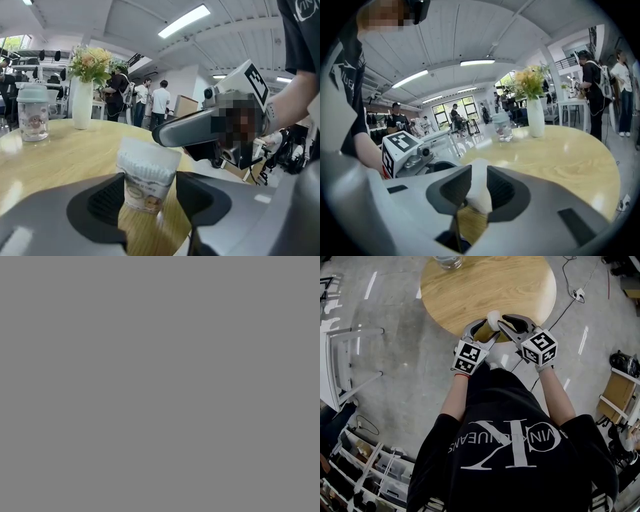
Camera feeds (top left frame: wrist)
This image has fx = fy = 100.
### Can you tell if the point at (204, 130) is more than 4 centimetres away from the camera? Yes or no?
yes

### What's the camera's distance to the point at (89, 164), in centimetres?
16.0 centimetres

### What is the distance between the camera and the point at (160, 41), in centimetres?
237.2 centimetres

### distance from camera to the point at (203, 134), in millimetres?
98 millimetres

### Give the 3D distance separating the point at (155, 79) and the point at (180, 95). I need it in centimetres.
324.3 centimetres

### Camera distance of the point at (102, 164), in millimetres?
174 millimetres

